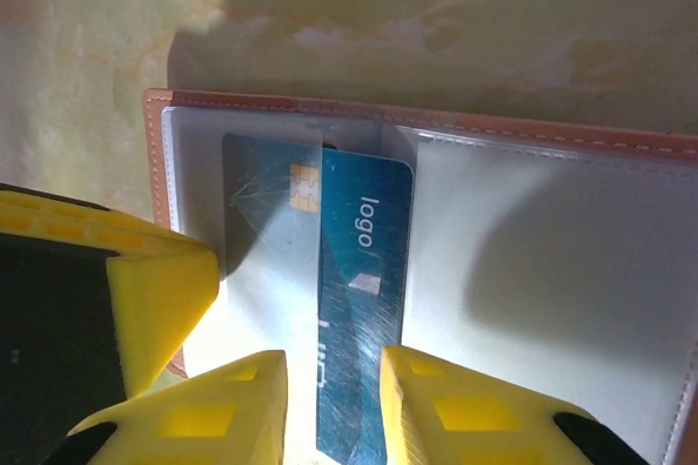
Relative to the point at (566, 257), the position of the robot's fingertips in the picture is lower.
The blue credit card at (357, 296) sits 2.1 cm from the gripper's fingertips.
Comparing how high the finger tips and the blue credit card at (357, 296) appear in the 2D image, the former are lower.
